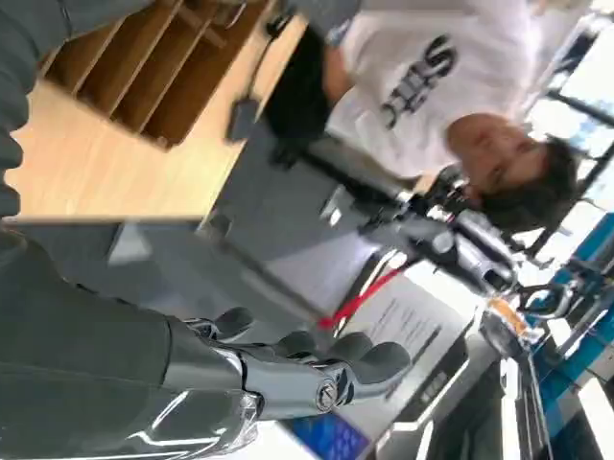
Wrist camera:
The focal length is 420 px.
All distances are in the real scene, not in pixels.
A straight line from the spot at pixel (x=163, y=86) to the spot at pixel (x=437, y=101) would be 85.7 cm long.
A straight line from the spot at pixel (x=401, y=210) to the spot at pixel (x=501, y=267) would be 51.9 cm long.
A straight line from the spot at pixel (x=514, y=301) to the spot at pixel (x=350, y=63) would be 157.4 cm long.
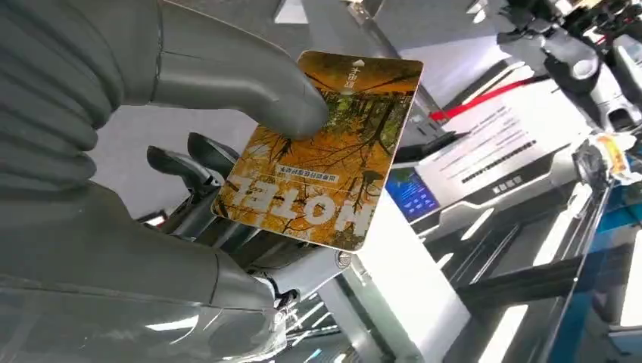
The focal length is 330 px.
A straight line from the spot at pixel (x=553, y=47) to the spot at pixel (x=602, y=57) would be 21.0 cm long.
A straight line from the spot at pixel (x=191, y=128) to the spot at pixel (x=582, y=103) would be 225.9 cm long.
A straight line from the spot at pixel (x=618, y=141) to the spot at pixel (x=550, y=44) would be 64.7 cm long.
